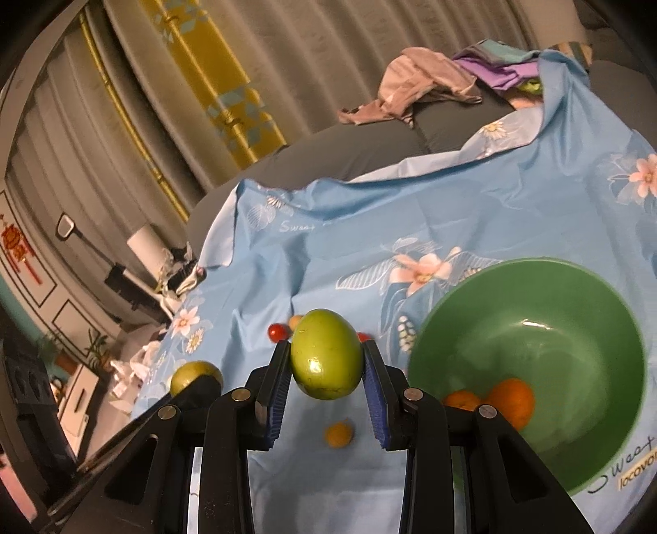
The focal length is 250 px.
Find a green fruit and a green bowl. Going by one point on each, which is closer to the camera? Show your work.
Green fruit: pixel (327, 360), depth ≈ 9.6 cm
Green bowl: pixel (541, 321), depth ≈ 18.8 cm
Comparison: 9.6 < 18.8
Answer: green fruit
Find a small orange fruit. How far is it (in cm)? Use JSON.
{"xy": [338, 434], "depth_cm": 20.9}
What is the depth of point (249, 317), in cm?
40.6
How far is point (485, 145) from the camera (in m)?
0.406
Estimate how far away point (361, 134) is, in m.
0.538
